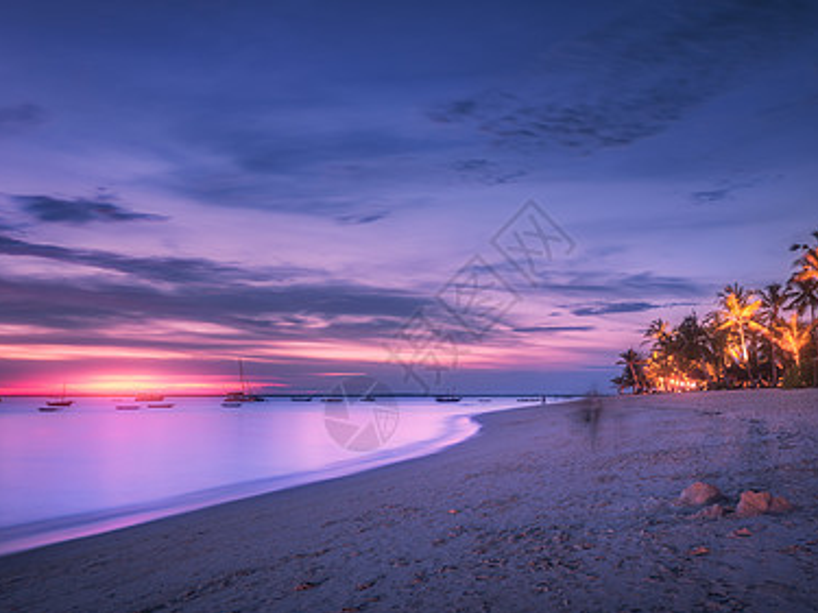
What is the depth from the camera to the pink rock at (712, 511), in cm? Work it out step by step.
Opposite edges: (695, 514), (729, 508)
Actual span across the line of sight ≈ 39.3 cm
Span in the image = √((729 − 695)² + (514 − 508)²) = 35 px
Focal length ≈ 550 px
Distance = focal length × actual span / span in the image = 550 × 39.3 / 35 = 617.6 cm
